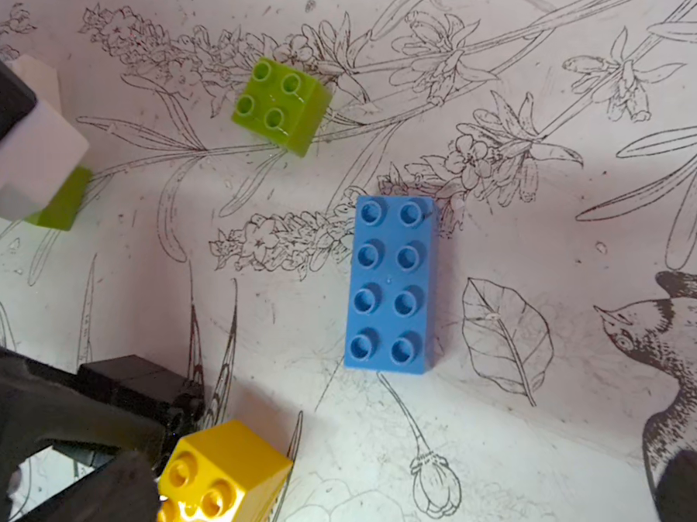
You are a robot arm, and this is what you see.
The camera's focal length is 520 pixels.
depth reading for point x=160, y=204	10.5 inches
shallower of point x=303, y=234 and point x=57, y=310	point x=303, y=234
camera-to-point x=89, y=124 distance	11.3 inches
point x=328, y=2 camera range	9.8 inches
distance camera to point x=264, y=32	10.2 inches
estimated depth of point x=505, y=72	8.6 inches
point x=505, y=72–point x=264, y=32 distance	4.8 inches
